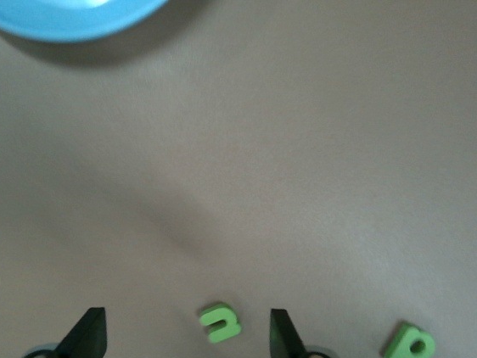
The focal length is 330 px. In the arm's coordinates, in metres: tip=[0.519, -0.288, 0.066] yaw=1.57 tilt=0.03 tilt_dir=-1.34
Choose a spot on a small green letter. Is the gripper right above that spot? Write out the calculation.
Small green letter: at (219, 317)
Spot straight below the gripper: (196, 286)
Gap right in the image ≈ 0.016 m
Gap up in the image ≈ -0.022 m
Image right, in the arm's axes = (cos(yaw), sin(yaw)) = (cos(1.57), sin(1.57)) = (0.001, 1.000)
Image up, in the arm's axes = (-sin(yaw), cos(yaw)) = (-1.000, 0.001)
Move = gap right × image right + gap up × image up = 0.016 × (0.001, 1.000) + (-0.022) × (-1.000, 0.001) = (0.022, 0.016) m
New position = tip + move = (0.519, -0.288) + (0.022, 0.016) = (0.541, -0.272) m
Distance to move = √(0.022² + 0.016²) = 0.027 m
Lined up (within 0.02 m)? 0.027 ≥ 0.02, so no
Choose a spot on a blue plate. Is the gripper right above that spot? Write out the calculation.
Blue plate: at (44, 20)
Spot straight below the gripper: (196, 286)
Gap right in the image ≈ -0.087 m
Gap up in the image ≈ 0.173 m
Image right, in the arm's axes = (cos(yaw), sin(yaw)) = (cos(1.57), sin(1.57)) = (0.001, 1.000)
Image up, in the arm's axes = (-sin(yaw), cos(yaw)) = (-1.000, 0.001)
Move = gap right × image right + gap up × image up = -0.087 × (0.001, 1.000) + 0.173 × (-1.000, 0.001) = (-0.173, -0.087) m
New position = tip + move = (0.519, -0.288) + (-0.173, -0.087) = (0.346, -0.375) m
Distance to move = √((-0.173)² + (-0.087)²) = 0.194 m
Lined up (within 0.02 m)? 0.194 ≥ 0.02, so no
